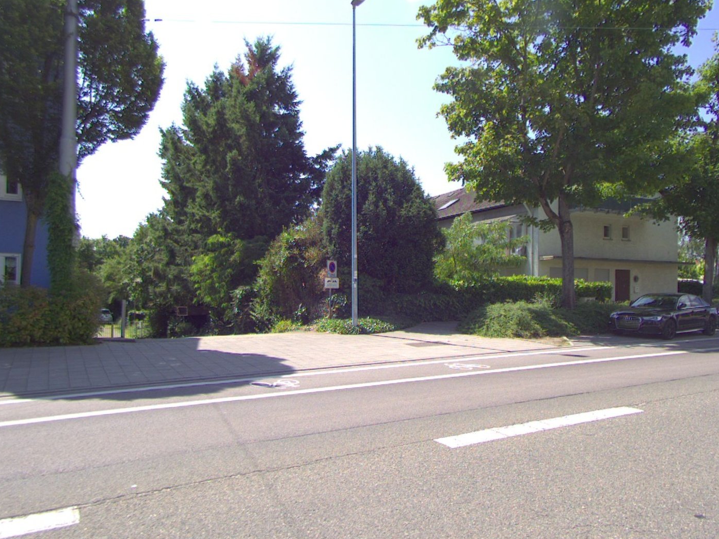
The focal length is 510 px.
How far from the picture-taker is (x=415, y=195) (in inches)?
756

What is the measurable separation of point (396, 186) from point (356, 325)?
19.6 ft

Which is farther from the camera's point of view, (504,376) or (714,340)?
(714,340)

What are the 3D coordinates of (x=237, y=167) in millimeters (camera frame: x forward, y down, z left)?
(27665, -5355, 6663)

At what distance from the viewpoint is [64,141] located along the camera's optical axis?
1174 cm

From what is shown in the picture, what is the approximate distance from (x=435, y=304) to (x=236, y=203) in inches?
501

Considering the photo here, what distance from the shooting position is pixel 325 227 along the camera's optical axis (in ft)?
61.8

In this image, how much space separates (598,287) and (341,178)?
1522cm

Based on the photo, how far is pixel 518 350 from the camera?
12.1 m

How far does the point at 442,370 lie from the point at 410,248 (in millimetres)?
10595

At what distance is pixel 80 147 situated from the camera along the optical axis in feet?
42.5

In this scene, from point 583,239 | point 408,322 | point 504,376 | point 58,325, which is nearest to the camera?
point 504,376

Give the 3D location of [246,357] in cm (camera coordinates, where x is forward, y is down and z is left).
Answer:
(1066, 179, 239)

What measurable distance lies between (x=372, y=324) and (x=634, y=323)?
28.4 ft

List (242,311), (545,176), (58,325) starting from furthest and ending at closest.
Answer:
(242,311) > (545,176) > (58,325)

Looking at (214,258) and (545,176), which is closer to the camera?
(545,176)

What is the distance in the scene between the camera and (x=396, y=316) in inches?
706

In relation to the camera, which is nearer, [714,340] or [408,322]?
[714,340]

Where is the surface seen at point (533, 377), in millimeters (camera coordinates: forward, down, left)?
(8145, 1655, -2759)

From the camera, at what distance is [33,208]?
496 inches

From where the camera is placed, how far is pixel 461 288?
69.8 ft

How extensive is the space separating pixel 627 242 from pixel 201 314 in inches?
1255

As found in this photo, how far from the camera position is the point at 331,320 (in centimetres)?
1658
